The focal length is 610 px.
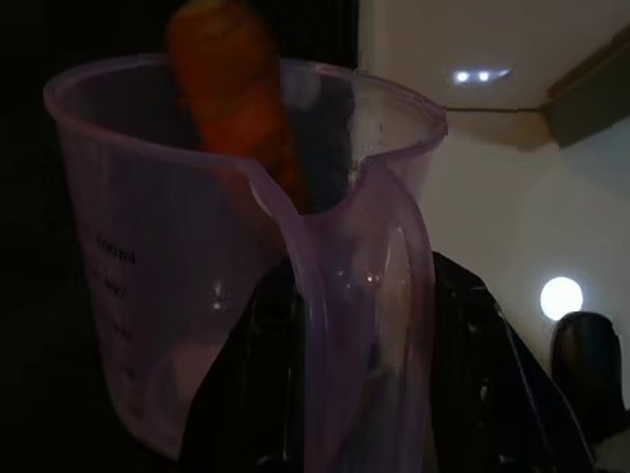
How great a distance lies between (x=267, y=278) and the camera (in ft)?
0.310

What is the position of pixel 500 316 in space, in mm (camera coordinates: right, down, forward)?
(26, 11, 84)

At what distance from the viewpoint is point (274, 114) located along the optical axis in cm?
13.4

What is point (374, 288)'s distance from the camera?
0.327ft

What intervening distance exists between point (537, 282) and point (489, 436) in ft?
2.302

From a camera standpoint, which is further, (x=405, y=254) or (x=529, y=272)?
(x=529, y=272)

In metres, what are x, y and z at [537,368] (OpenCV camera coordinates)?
(0.028, 0.017, 0.077)

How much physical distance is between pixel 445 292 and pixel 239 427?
0.038 m

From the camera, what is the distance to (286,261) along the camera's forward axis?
9.8 centimetres

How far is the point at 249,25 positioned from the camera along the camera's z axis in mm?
130

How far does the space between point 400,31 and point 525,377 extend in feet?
2.566

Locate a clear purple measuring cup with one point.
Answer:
(209, 306)

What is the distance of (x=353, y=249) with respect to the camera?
0.101 m

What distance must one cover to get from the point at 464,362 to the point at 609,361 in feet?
2.133

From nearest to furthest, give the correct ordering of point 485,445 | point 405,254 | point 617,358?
point 485,445
point 405,254
point 617,358

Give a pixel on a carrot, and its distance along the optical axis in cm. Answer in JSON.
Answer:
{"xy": [230, 82], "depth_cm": 12.9}

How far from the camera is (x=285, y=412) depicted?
7.2cm

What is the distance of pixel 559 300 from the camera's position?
2.367 ft

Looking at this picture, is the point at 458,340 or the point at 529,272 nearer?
the point at 458,340
